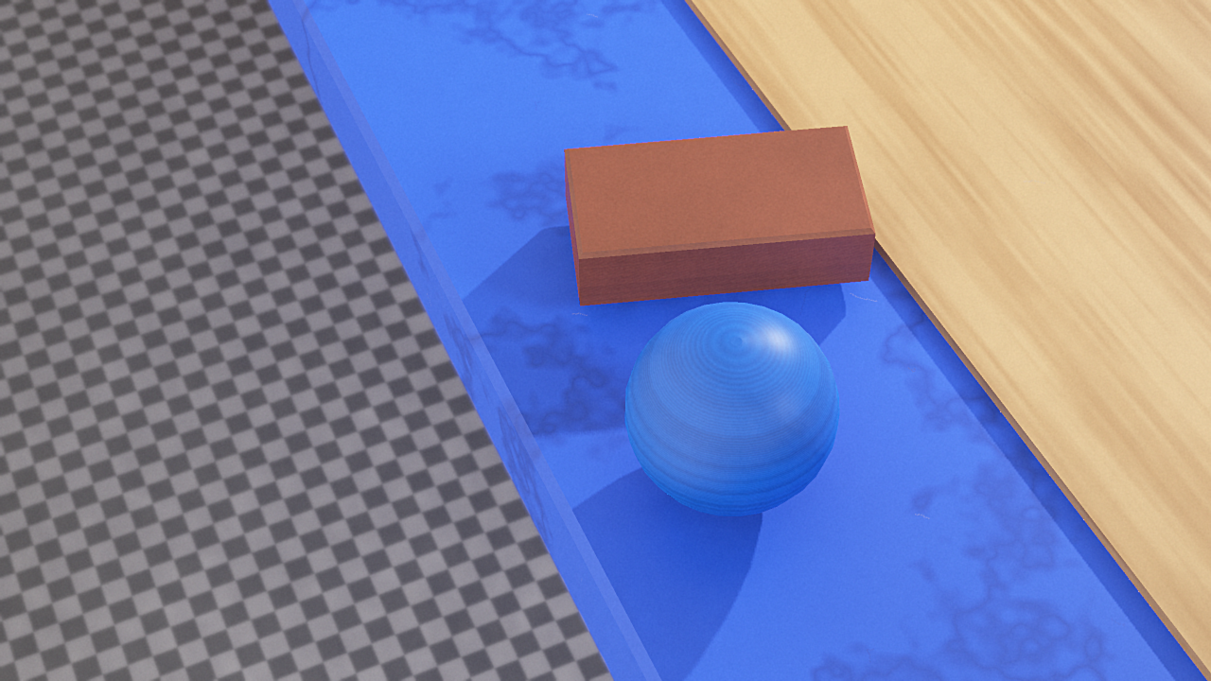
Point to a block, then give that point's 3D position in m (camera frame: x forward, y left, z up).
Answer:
(717, 216), at (0.401, -0.023, 0.025)

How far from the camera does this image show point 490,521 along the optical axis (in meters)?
1.260

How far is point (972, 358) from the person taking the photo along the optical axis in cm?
39.8

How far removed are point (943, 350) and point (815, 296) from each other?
0.095 feet

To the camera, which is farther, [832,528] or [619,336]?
[619,336]

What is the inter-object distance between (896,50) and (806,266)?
3.02 inches

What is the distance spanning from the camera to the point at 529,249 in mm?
421

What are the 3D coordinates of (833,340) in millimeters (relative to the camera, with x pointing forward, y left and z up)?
(405, -47, 0)

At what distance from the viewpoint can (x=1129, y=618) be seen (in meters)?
0.363

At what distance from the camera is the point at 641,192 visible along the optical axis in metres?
0.405

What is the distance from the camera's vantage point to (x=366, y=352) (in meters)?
1.347

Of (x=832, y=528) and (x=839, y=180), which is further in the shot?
(x=839, y=180)

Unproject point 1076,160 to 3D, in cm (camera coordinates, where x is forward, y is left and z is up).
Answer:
(43.2, -10.3, 3.9)

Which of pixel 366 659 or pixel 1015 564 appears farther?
pixel 366 659

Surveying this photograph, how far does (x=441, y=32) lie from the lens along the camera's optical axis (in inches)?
18.24

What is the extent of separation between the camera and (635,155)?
41.1 centimetres

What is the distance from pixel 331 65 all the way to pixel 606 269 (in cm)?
10.0

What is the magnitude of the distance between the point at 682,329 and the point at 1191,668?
110 millimetres
